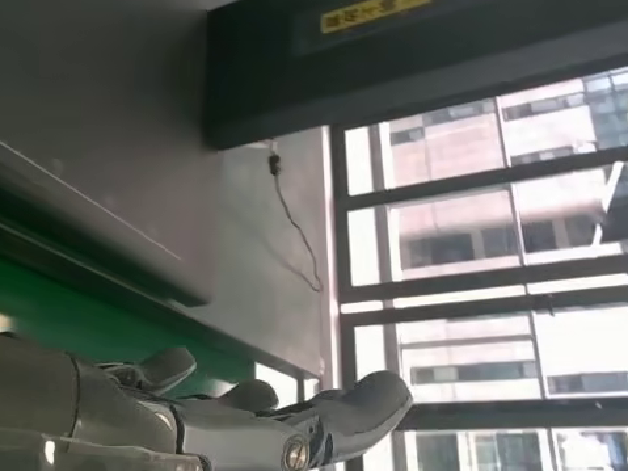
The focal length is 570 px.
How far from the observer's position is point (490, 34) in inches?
15.80

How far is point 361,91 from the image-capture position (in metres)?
0.42

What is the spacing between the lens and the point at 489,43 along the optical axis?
1.311 ft

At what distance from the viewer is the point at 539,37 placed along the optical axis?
1.274 feet

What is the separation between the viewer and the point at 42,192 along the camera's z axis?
297 millimetres

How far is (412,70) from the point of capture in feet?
1.35
